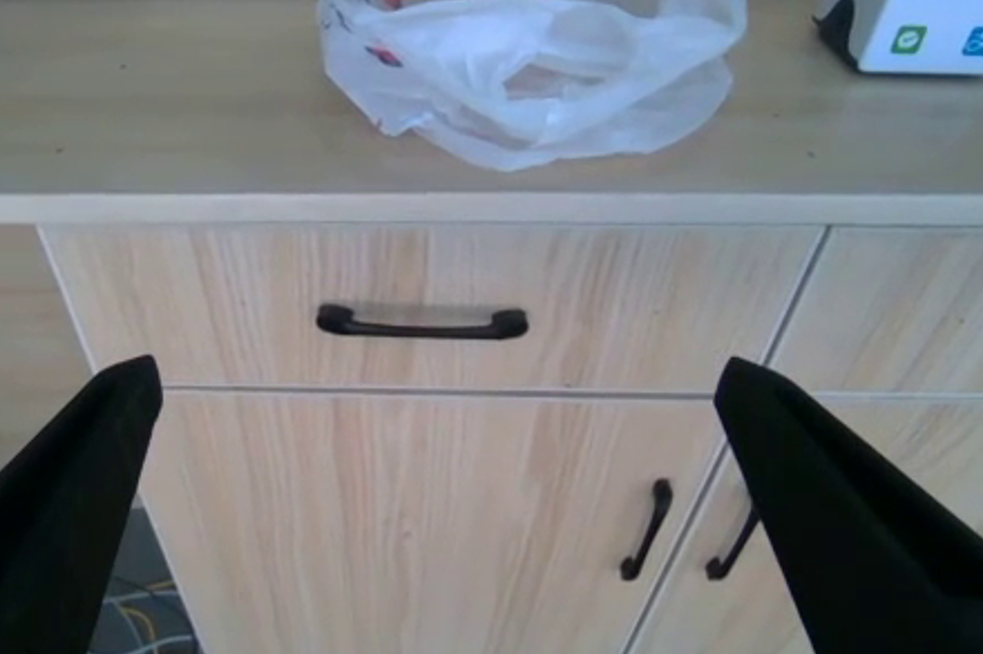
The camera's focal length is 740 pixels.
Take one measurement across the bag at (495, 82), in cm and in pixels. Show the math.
Real size: about 21.9 cm
Endpoints: (336, 82), (729, 82)
Apparent size = 729 - 336 = 393 px
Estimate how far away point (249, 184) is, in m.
0.391
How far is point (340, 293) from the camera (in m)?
0.429
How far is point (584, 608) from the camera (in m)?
0.694
